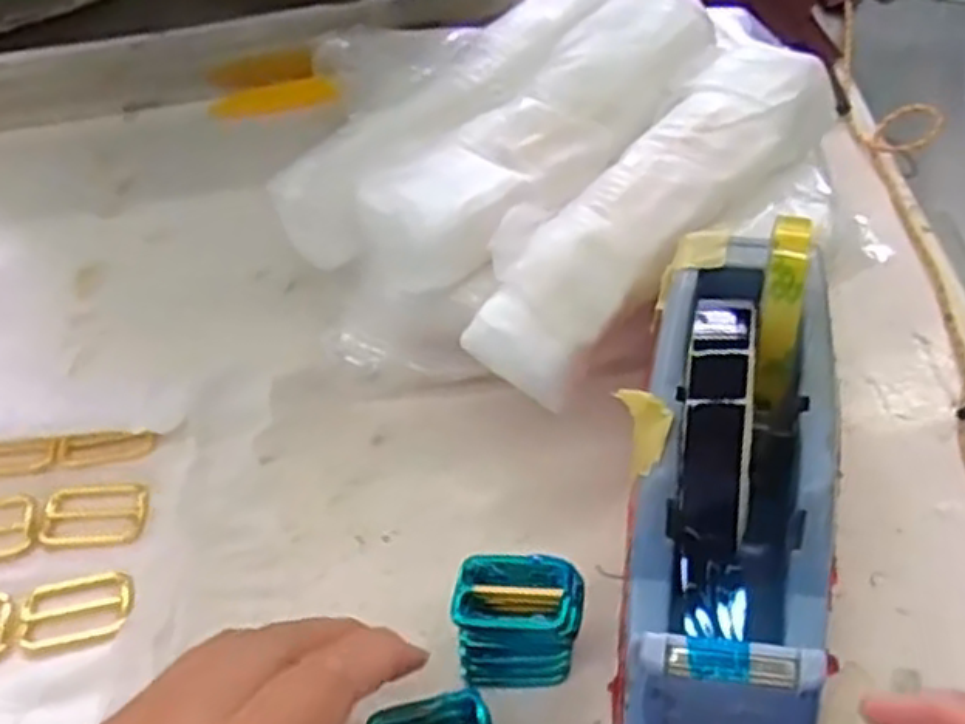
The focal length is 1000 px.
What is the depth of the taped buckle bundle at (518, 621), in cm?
38.7
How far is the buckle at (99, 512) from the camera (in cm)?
44.7
